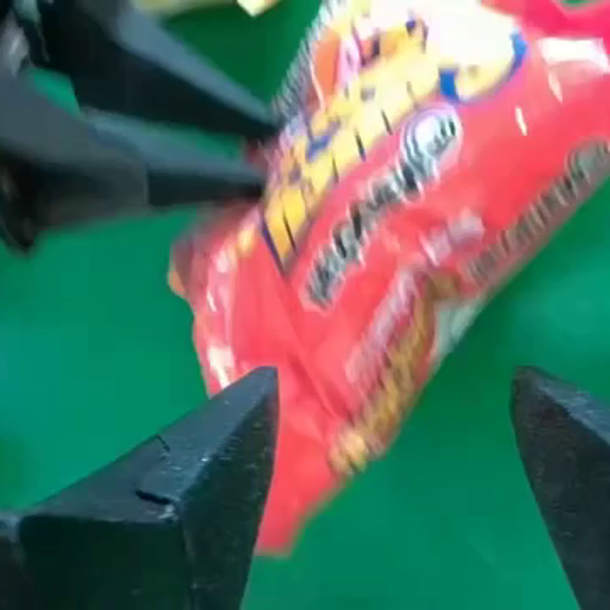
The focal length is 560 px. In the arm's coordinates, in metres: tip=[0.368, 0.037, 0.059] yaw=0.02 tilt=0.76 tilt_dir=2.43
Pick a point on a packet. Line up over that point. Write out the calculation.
Packet: at (470, 109)
Spot straight below the gripper: (513, 392)
Offset right in the picture ~ 0.010 m (measured parallel to the ground, though from here the point appears left of the landing spot)
Offset up in the picture ~ 0.061 m
Picture right, in the arm's axes = (cos(yaw), sin(yaw)) = (cos(0.02), sin(0.02)) = (1.000, 0.020)
Picture up, in the arm's axes = (-sin(yaw), cos(yaw)) = (-0.020, 1.000)
Move = offset right * picture right + offset up * picture up = 0.010 * (1.000, 0.020) + 0.061 * (-0.020, 1.000) = (0.009, 0.061) m
New position = tip + move = (0.368, 0.037) + (0.009, 0.061) = (0.377, 0.098) m
Length of the move = sqrt(0.009**2 + 0.061**2) = 0.062 m
Lined up to begin with (within 0.02 m)? 0.062 >= 0.02, so no
